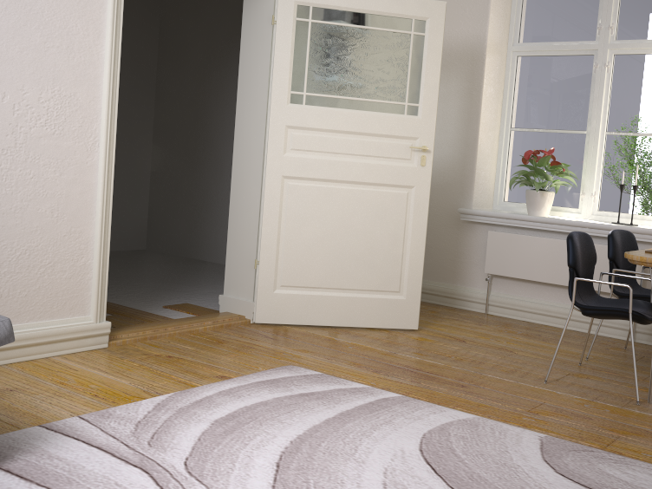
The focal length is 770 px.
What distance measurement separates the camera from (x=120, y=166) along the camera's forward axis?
321 inches

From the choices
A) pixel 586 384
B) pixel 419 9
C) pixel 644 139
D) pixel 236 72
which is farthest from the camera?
pixel 236 72

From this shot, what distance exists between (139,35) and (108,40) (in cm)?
444

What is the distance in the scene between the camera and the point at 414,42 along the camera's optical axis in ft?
16.1

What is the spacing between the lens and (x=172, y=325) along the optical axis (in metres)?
4.62

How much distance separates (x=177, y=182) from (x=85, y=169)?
4.27 meters

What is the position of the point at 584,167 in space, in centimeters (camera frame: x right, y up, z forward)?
(201, 60, 583)

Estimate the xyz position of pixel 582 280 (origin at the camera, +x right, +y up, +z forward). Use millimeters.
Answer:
(1332, -188, 3912)

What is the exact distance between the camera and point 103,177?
13.1 ft

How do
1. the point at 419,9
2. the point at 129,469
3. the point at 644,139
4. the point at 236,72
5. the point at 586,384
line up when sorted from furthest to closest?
the point at 236,72, the point at 644,139, the point at 419,9, the point at 586,384, the point at 129,469

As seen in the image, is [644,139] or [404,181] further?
[644,139]

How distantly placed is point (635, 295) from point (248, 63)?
2.81 meters

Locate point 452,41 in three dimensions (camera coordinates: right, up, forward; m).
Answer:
(1.01, 1.64, 6.09)

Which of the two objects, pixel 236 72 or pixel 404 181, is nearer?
pixel 404 181

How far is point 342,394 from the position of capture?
11.7 ft

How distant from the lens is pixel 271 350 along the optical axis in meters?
4.34

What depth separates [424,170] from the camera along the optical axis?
16.4ft

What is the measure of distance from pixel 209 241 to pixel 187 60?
1.90m

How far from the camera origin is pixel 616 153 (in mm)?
5693

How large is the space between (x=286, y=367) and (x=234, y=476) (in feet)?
4.63

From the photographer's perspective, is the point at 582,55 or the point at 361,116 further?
the point at 582,55

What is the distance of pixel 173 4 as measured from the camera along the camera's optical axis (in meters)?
8.15

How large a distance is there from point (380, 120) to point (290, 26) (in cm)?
81
